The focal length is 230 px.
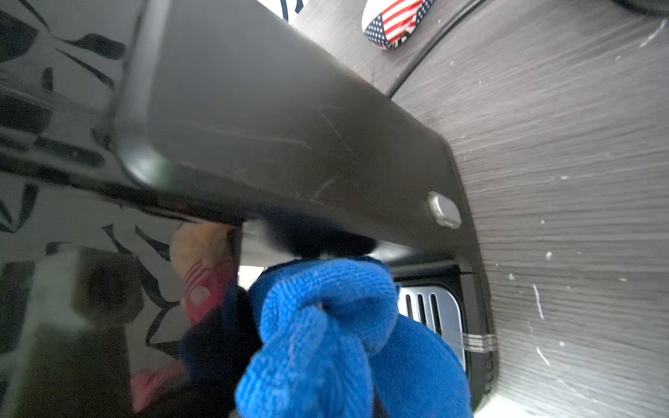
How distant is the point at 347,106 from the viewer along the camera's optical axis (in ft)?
0.406

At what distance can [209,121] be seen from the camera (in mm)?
75

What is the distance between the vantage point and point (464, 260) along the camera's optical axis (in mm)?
146

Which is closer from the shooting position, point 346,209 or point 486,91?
point 346,209

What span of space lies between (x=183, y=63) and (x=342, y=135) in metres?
0.068

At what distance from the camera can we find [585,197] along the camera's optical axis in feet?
0.404

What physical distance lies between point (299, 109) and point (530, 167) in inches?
5.69

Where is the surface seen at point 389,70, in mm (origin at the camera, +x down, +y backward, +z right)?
(-140, -249, 71)

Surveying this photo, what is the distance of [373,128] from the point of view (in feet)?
0.439

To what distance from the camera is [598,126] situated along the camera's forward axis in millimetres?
124

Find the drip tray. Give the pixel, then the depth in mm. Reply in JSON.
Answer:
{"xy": [430, 310], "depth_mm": 156}

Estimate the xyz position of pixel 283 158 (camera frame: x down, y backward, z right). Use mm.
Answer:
(-18, -88, -15)

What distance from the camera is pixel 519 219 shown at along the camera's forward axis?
0.143 metres

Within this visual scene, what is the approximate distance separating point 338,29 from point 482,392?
1.347ft

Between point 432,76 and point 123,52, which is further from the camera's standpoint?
point 432,76

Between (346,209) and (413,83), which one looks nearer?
(346,209)

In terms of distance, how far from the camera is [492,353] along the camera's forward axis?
14.0 cm

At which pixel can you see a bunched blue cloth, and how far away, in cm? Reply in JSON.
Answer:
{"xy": [325, 326], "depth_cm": 6.2}

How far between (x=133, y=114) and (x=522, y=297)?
19.7cm
